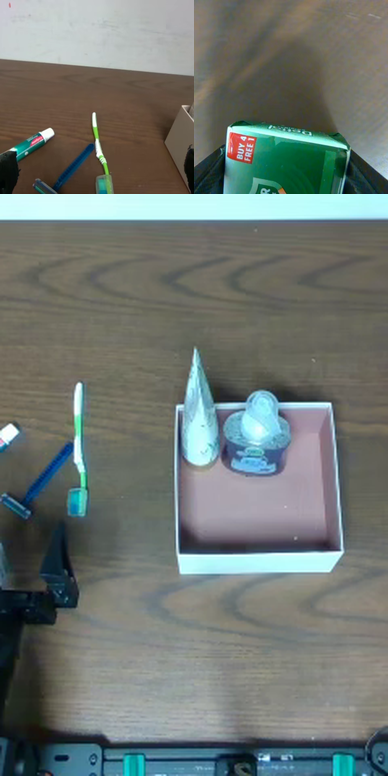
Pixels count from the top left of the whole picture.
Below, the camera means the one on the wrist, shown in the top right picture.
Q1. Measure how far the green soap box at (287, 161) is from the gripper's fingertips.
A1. 2.3 centimeters

